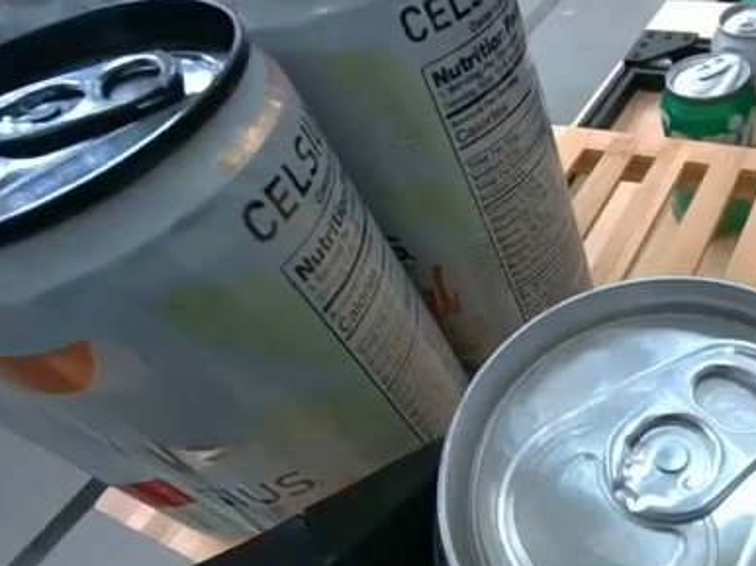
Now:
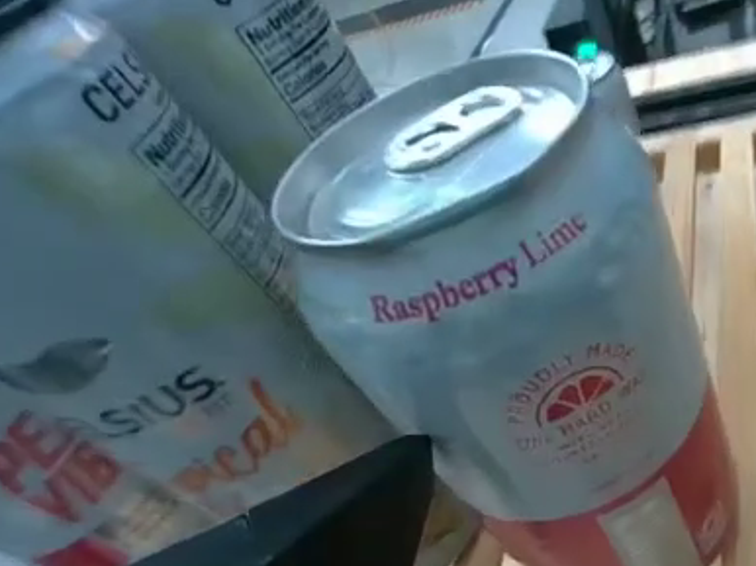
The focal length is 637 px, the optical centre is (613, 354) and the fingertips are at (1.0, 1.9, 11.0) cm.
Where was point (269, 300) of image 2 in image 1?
[390, 404]
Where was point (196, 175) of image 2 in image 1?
[344, 279]
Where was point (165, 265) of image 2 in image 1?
[292, 384]
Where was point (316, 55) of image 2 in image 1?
[500, 97]
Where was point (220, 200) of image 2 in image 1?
[362, 303]
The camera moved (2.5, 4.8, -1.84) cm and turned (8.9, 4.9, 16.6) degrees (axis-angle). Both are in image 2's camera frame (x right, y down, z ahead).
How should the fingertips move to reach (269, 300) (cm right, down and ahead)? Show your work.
In image 1: (390, 404)
Lens distortion: small
Corrected for the turn = (390, 404) rotated by (-8.9, -4.9, -16.6) degrees = (359, 583)
Disparity in y = 583 - 300 = 283 px
Pixels from centre = 583 - 354 = 229 px
Depth = (focal length · move down - pixels from centre · move ahead) / disparity = (637 · 4.8 - 229 · (-1.84)) / 283 = (3057.6 - (-421.36)) / 283 = 3478.96 / 283 = 12.3 cm
Right of the camera = (x - centre x) · depth / focal length = (269 - 613) · 12.3 / 637 = -6.6 cm
Down from the camera = (y - centre y) · depth / focal length = (300 - 354) · 12.3 / 637 = -1.0 cm
Offset = (right, down, depth) - fingertips = (-6.6, -1.0, 12.3) - (1.0, 1.9, 11.0) = (-7.6, -2.9, 1.3) cm
Between the fingers? no
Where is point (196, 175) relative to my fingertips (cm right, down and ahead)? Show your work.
In image 1: (344, 279)
Lens distortion: small
Corrected for the turn = (344, 279) rotated by (-8.9, -4.9, -16.6) degrees = (281, 468)
Disparity in y = 468 - 175 = 293 px
Pixels from centre = 468 - 354 = 114 px
Depth = (focal length · move down - pixels from centre · move ahead) / disparity = (637 · 4.8 - 114 · (-1.84)) / 293 = (3057.6 - (-209.76)) / 293 = 3267.36 / 293 = 11.2 cm
Right of the camera = (x - centre x) · depth / focal length = (196 - 613) · 11.2 / 637 = -7.3 cm
Down from the camera = (y - centre y) · depth / focal length = (175 - 354) · 11.2 / 637 = -3.1 cm
Offset = (right, down, depth) - fingertips = (-7.3, -3.1, 11.2) - (1.0, 1.9, 11.0) = (-8.3, -5.0, 0.2) cm
Between the fingers? no
